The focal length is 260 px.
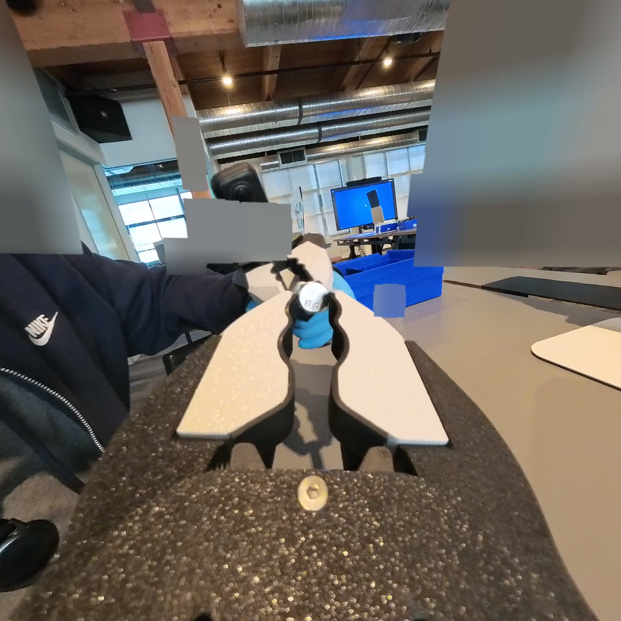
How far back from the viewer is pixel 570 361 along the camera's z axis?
0.924ft

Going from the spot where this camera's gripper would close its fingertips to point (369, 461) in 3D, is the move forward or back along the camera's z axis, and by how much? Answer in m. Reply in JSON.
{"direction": "back", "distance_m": 0.086}

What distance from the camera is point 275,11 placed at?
195.1 cm

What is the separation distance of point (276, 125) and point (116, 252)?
3.006m

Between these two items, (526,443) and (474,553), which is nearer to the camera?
(474,553)

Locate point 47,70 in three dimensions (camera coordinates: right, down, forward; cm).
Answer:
(-265.0, -240.9, 262.1)

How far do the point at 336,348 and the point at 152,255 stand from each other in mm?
5470

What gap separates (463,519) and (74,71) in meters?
4.521

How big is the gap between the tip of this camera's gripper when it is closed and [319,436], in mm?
176

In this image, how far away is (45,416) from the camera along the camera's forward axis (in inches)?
8.72

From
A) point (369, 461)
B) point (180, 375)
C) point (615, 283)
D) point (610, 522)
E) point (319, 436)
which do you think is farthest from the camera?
point (615, 283)

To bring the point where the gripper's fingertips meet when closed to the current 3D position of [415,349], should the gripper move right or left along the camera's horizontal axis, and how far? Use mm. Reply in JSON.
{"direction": "right", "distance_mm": 37}

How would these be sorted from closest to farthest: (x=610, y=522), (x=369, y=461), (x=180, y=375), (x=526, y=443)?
(x=369, y=461) < (x=180, y=375) < (x=610, y=522) < (x=526, y=443)

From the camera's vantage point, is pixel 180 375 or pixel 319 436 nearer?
pixel 180 375

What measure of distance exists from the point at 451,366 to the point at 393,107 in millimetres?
5424

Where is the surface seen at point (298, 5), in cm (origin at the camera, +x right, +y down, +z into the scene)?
(-9.3, -227.1, 193.7)

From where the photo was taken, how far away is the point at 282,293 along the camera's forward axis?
0.406ft

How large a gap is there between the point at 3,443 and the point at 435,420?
0.302m

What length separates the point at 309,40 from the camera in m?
2.223

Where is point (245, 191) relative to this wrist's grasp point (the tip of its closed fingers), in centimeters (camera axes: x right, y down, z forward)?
(-6.2, -10.5, 10.3)

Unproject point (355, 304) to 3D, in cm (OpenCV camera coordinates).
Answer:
(2.0, -0.3, 11.7)

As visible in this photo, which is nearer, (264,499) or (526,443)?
(264,499)

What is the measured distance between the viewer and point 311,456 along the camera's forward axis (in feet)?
0.781

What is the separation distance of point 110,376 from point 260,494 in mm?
388

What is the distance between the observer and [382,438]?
0.065m

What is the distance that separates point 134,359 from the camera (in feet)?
9.658

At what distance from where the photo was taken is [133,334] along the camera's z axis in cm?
37.8
